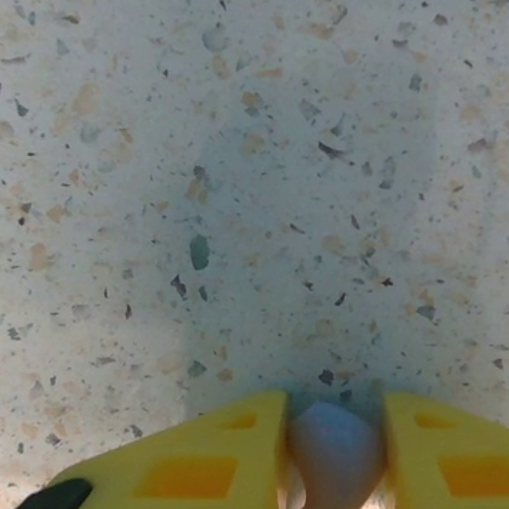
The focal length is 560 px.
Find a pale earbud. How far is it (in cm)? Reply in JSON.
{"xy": [335, 449], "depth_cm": 8.7}
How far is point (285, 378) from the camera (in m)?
0.09
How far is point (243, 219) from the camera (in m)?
0.09
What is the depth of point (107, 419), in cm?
9.5
